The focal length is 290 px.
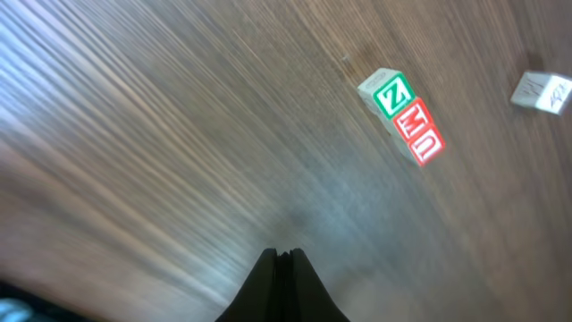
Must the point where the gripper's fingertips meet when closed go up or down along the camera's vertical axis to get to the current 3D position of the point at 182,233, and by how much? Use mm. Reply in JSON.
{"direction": "down", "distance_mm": 34}

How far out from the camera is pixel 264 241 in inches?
11.82

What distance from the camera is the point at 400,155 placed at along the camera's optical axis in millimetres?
294

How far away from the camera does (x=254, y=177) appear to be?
269 mm

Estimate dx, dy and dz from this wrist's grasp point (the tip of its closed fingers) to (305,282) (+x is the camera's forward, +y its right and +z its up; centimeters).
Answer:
(-2.6, 0.6, 0.5)

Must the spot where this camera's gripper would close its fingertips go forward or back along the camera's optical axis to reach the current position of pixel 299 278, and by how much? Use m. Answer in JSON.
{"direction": "back", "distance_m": 0.024}

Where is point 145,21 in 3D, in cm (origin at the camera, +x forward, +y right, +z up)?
(20.4, -10.0, 9.9)

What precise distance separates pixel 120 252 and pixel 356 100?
26.0cm

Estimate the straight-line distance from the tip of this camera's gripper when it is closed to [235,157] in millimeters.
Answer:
173

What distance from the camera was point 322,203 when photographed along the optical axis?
0.30m

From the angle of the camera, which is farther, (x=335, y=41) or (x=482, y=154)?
(x=482, y=154)

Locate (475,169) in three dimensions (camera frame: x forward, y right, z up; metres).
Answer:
(0.323, 0.212, -0.009)

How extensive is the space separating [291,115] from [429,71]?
135 millimetres

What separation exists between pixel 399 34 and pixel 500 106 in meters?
0.15

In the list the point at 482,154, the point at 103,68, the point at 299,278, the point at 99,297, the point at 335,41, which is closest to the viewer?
the point at 299,278

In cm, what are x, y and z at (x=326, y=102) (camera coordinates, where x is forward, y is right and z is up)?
(25.6, 3.6, 5.2)

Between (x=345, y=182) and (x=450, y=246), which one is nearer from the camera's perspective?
(x=345, y=182)

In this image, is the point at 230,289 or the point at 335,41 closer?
the point at 335,41

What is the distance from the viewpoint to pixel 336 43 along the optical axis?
238 mm

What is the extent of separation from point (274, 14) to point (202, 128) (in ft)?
0.35

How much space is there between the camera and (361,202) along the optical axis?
307mm

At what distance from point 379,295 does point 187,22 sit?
371 mm

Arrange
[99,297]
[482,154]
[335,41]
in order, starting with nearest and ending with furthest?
[335,41] → [99,297] → [482,154]

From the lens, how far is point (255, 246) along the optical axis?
300mm

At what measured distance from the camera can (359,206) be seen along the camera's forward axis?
1.010 ft

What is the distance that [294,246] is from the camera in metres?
0.31
